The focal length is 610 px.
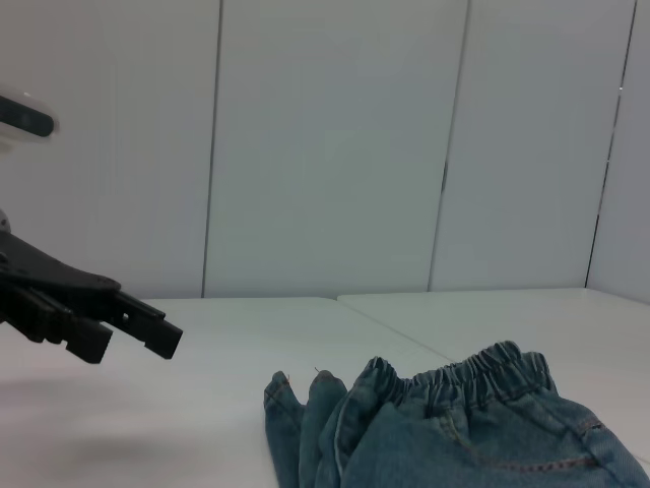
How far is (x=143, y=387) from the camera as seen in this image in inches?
21.11

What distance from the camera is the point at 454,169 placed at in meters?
1.01

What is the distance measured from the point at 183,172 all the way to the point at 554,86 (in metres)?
0.65

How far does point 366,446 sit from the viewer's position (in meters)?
0.37

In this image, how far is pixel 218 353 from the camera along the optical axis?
0.64m

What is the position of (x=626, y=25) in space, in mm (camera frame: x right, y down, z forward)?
(527, -391, 1108)

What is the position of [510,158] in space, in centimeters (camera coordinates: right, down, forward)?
(30.6, -14.9, 105.6)

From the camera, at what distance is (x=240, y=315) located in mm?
783

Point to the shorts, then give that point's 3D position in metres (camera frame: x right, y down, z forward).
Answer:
(489,428), at (0.109, 0.126, 0.427)

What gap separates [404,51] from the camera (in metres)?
0.92

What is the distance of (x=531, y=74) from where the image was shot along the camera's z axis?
103.6cm

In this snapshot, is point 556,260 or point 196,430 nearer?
point 196,430

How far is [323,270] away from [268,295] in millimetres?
94

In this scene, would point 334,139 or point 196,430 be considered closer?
point 196,430

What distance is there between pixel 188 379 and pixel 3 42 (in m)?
0.44

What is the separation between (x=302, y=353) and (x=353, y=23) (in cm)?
48.2

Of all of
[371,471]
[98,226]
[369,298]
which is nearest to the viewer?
[371,471]

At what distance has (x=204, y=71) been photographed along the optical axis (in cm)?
79.9
